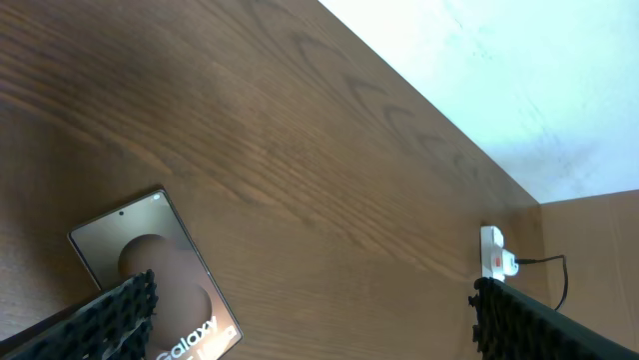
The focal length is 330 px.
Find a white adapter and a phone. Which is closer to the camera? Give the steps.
White adapter: at (500, 266), depth ≈ 67.4 cm
Phone: at (132, 241), depth ≈ 26.8 cm
Comparison: 26.8 < 67.4
Closer to the camera: phone
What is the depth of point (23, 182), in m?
0.237
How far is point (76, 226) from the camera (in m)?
0.250
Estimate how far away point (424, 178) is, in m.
0.619
